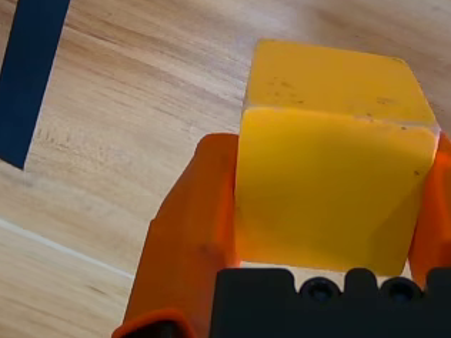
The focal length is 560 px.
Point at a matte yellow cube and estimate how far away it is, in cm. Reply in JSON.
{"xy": [340, 131], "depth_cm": 11.8}
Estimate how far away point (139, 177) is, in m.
0.23
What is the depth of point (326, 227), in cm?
12.9
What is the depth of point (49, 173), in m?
0.24
